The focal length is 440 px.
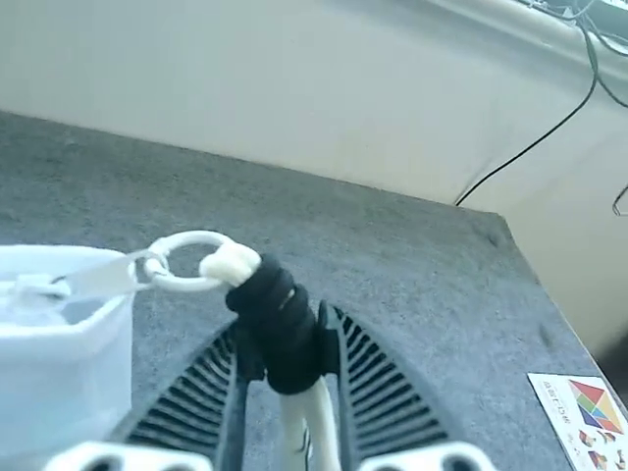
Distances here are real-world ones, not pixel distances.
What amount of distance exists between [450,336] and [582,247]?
480 mm

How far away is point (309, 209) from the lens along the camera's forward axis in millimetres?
542

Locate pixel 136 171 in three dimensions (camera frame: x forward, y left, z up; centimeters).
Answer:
(48.7, 20.8, 7.1)

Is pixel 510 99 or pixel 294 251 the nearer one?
pixel 294 251

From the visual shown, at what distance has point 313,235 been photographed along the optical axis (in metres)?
0.507

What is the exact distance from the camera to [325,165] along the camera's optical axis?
608 millimetres

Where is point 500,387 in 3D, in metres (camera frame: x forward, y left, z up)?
(0.439, -0.173, -0.149)

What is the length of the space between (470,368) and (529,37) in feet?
1.298

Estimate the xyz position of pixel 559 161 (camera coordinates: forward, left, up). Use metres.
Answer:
(0.665, -0.350, 0.112)

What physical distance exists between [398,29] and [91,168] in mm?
370

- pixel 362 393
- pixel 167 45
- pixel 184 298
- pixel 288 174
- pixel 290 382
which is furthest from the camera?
pixel 288 174

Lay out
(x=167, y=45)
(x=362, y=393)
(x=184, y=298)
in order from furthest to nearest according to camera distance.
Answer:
(x=167, y=45), (x=184, y=298), (x=362, y=393)

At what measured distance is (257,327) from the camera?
0.108 m

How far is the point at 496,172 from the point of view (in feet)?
2.173

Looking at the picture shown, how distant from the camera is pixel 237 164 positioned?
1.843ft

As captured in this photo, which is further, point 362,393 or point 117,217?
point 117,217

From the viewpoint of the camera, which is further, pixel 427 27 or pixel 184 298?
pixel 427 27

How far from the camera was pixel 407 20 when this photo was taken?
0.503 meters

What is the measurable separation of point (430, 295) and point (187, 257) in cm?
26.6

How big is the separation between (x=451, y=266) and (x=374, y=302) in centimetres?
14.9

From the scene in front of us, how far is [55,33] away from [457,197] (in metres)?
0.552

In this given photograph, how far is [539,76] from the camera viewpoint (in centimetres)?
57.1

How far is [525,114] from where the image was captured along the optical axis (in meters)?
0.607
